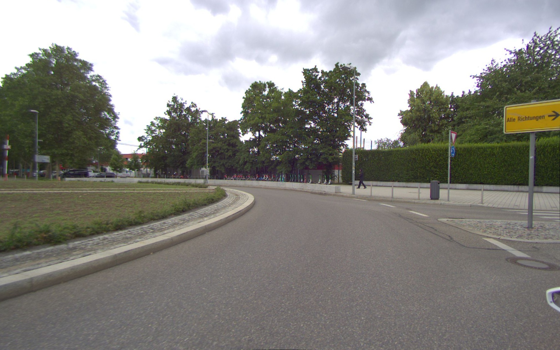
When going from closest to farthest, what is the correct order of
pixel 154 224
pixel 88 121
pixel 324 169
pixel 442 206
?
pixel 154 224
pixel 442 206
pixel 324 169
pixel 88 121

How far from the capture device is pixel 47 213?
6914mm

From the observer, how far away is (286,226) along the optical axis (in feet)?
24.1

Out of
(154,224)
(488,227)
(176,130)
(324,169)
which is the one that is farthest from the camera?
(176,130)

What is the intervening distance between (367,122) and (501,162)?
48.7ft

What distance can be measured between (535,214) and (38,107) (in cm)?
5608

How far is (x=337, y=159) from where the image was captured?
36011 mm

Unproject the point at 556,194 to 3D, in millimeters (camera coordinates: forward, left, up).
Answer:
(18092, -17251, -1060)

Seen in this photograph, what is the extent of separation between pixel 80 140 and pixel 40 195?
140ft

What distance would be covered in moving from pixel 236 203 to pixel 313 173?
34370 mm

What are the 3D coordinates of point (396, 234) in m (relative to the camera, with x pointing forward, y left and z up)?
(6.90, -2.74, -1.31)

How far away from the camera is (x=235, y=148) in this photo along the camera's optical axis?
48.1 metres

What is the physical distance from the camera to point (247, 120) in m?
39.3

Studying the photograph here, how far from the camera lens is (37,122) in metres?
44.0

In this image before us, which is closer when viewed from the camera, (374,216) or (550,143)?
(374,216)

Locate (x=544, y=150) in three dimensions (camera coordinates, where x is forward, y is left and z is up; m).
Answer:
(22.22, -20.27, 1.98)

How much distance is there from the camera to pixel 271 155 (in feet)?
136

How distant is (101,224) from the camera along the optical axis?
579 cm

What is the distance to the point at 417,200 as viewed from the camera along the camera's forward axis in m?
15.4

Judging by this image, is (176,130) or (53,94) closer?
(53,94)

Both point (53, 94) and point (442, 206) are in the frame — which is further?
point (53, 94)

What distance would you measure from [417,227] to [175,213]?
21.8ft

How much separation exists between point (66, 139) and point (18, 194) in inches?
1748
